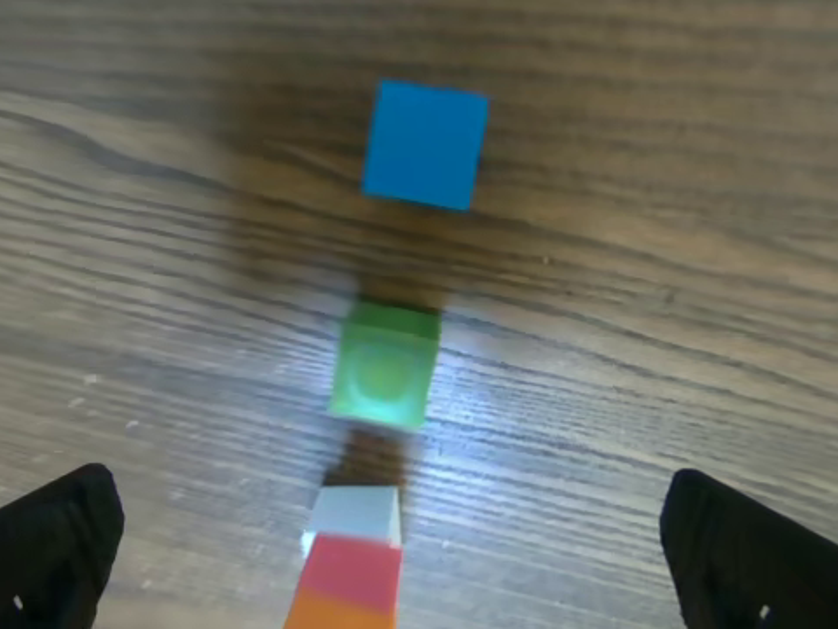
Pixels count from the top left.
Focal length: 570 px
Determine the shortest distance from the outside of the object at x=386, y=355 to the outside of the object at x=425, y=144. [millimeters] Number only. 31
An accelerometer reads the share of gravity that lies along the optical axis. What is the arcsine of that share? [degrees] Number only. 76
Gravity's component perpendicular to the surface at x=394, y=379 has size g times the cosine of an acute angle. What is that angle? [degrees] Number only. 1
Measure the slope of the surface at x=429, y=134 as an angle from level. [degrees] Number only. 1
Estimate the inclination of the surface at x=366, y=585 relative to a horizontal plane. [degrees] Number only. 87
